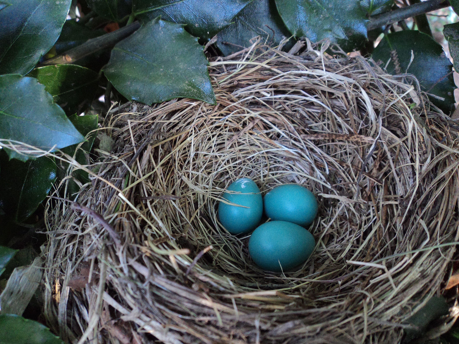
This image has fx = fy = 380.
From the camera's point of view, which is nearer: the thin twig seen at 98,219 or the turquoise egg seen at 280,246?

thin twig

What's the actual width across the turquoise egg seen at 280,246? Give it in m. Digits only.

0.02

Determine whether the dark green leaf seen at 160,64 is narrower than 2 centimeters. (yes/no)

No

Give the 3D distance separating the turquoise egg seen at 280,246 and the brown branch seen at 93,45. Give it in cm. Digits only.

13

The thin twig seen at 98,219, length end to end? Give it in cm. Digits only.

2

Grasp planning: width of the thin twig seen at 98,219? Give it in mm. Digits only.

3

